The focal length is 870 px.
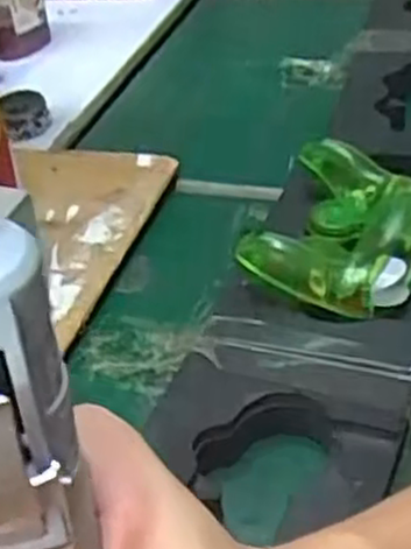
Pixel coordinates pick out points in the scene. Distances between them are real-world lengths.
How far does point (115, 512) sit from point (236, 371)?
0.29m

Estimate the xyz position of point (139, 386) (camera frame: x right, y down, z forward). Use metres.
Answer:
(-0.041, 0.070, 0.536)

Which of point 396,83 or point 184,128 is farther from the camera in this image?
point 184,128

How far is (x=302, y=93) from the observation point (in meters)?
0.85

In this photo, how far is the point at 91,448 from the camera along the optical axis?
218 mm

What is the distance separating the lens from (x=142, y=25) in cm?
103.7

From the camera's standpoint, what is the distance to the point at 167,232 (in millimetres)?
669

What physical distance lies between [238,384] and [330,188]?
7.49 inches

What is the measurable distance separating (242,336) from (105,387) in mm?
92

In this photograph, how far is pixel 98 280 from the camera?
0.61m

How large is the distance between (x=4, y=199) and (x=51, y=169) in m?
0.18

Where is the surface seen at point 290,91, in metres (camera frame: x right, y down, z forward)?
(0.079, -0.171, 0.854)

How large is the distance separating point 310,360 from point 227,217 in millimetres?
217

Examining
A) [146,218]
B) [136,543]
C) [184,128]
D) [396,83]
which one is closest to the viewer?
[136,543]

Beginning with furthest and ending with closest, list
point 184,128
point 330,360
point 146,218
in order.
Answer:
point 184,128, point 146,218, point 330,360

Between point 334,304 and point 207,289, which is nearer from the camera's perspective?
point 334,304

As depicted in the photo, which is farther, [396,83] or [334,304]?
[396,83]

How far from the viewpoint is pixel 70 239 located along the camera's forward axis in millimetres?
648

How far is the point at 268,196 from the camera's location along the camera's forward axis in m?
0.71

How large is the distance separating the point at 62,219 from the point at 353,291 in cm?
25.3

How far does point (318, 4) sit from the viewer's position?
101.8 centimetres

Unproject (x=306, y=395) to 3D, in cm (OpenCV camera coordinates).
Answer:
(5.5, 6.6, 47.3)

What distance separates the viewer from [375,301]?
51.4 cm
